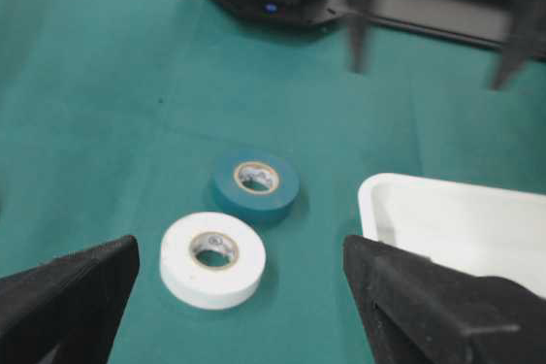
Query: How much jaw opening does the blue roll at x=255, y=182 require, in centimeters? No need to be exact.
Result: 7
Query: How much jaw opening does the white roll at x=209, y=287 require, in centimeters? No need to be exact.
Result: 7
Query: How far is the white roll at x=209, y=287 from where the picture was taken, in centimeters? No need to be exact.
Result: 42
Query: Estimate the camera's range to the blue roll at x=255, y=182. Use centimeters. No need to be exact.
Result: 52
